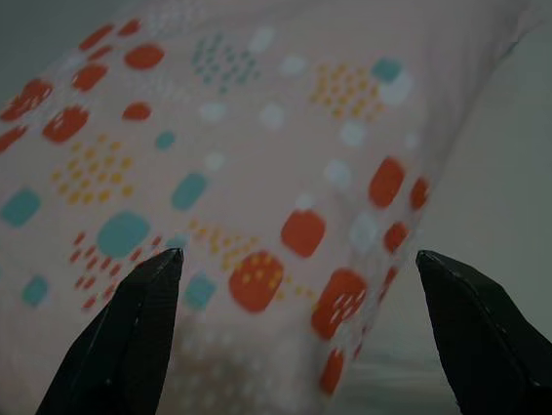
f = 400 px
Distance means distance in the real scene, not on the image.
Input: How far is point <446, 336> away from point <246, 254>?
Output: 15.8 centimeters.
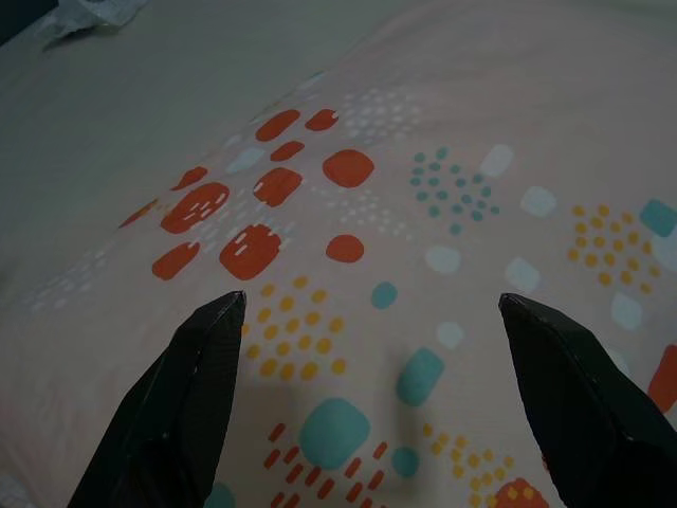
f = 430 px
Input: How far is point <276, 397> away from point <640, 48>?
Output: 38.5 centimeters.
